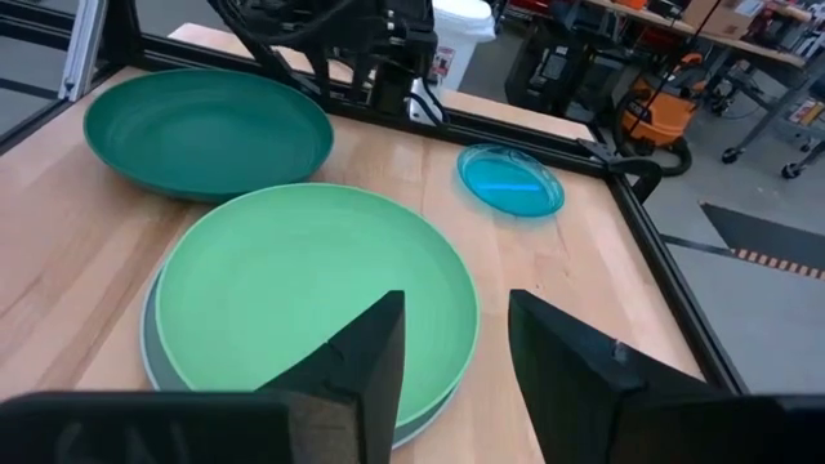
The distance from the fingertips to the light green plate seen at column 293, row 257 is 0.30m.
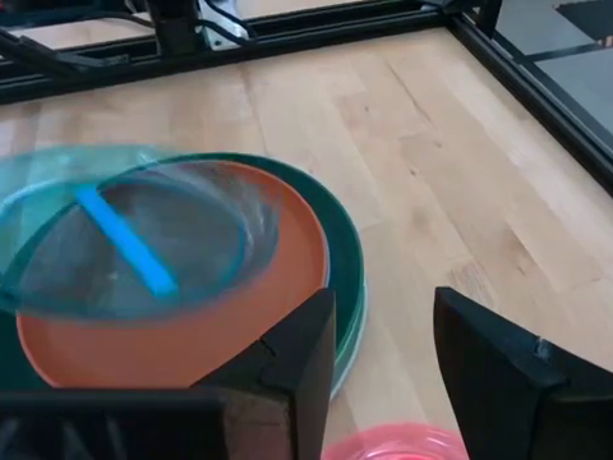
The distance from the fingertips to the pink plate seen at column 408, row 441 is 0.20m.
